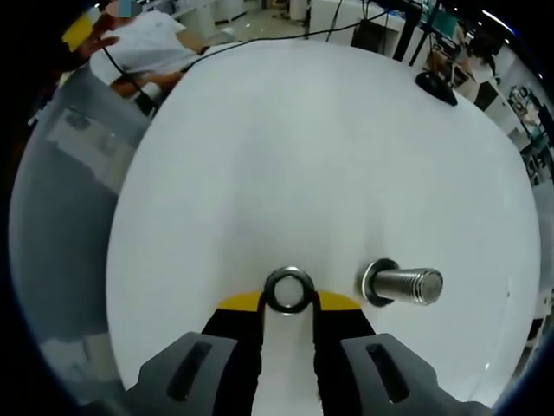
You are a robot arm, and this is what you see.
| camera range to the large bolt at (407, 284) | 2.7 inches |
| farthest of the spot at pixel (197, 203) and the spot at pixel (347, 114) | The spot at pixel (347, 114) |
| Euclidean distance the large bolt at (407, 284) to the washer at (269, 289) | 3.4 inches |
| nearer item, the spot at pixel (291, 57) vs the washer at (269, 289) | The washer at (269, 289) |
